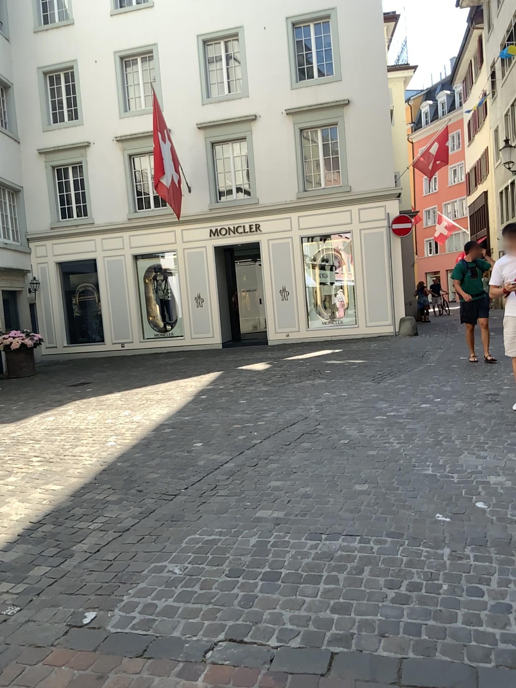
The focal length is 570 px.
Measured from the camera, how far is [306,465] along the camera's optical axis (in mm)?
4434

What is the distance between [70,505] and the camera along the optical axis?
13.0ft

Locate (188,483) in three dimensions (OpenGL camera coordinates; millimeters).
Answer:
(-526, -1051, -4258)

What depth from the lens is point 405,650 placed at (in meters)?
2.09

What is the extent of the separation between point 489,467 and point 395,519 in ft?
3.42

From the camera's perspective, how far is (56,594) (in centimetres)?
278

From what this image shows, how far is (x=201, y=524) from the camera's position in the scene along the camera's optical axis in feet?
11.3

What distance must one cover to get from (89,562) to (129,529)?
407 millimetres

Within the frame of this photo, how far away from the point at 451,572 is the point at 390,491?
106 cm

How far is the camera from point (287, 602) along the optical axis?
8.12ft

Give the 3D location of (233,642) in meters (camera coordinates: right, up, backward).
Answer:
(-0.10, -1.17, -2.24)

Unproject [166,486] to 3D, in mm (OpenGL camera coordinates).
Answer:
(-680, -1064, -4230)

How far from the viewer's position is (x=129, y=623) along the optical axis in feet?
8.03

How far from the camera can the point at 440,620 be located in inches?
88.5

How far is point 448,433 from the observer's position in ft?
15.8
